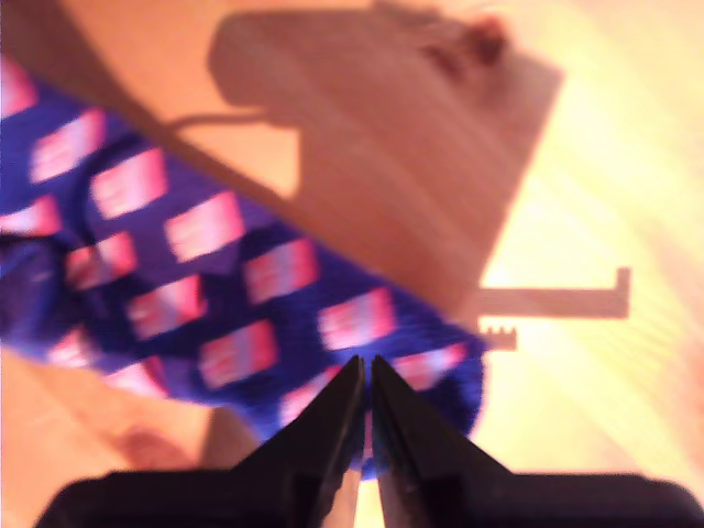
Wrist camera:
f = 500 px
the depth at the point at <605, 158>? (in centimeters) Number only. 17.6
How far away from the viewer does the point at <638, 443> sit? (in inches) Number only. 7.3
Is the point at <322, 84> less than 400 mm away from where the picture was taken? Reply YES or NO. YES
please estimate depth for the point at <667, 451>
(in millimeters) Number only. 185
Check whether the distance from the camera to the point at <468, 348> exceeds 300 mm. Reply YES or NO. NO
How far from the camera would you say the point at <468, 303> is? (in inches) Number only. 7.2
